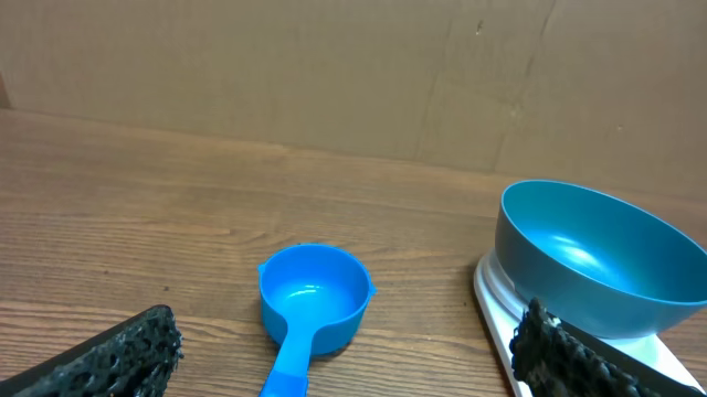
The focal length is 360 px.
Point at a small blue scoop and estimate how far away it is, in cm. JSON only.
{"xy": [317, 290], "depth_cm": 31.8}
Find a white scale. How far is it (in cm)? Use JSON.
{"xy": [502, 303], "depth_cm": 31.7}
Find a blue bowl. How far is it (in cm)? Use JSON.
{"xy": [612, 268], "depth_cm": 35.3}
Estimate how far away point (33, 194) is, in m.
0.393
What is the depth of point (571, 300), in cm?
26.0
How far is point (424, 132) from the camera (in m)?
0.614
